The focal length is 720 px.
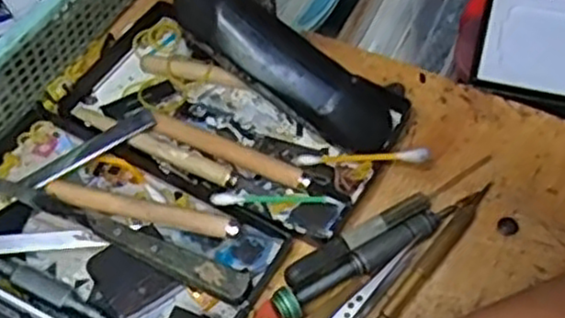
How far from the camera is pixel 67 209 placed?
1.249 ft

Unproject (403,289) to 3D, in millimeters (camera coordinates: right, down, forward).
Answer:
(59, 64, 351)

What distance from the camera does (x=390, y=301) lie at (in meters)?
0.350

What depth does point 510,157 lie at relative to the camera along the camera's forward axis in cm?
40.0

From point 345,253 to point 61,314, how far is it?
0.141 meters

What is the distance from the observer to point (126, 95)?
0.438m

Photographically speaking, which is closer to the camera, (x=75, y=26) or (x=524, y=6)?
(x=75, y=26)

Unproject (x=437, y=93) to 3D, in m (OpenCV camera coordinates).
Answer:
(0.093, -0.039, 0.427)

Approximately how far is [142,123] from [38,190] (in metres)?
0.064

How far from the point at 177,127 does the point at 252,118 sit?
0.141 ft

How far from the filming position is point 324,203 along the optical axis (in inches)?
15.19

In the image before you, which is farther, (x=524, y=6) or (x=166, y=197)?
(x=524, y=6)

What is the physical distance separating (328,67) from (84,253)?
161 mm

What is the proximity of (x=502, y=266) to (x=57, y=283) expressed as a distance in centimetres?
22.4

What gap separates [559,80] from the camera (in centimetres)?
44.1

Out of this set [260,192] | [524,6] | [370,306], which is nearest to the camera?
[370,306]

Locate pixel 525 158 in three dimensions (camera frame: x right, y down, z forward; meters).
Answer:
(0.137, 0.000, 0.399)

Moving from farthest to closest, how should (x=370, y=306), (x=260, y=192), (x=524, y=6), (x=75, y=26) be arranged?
(x=524, y=6)
(x=75, y=26)
(x=260, y=192)
(x=370, y=306)

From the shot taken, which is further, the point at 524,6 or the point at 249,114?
the point at 524,6

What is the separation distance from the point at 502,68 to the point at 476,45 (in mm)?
30

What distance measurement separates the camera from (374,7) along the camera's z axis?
0.579 metres

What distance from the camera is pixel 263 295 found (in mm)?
367

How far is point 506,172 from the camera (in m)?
0.394
